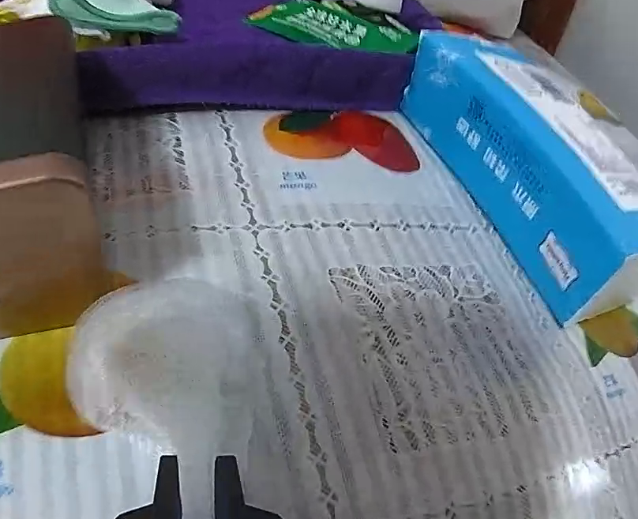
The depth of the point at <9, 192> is 0.098 meters.
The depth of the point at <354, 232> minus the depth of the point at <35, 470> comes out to 0.097 meters.
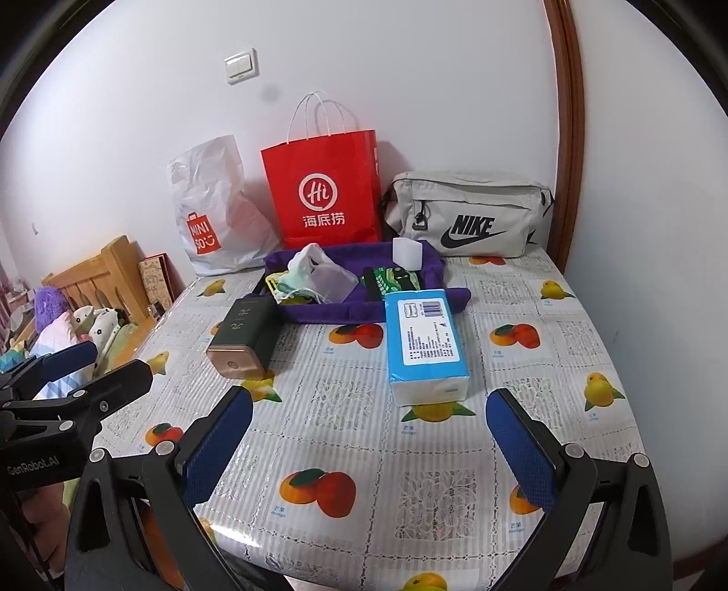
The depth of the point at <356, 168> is 0.510 meters.
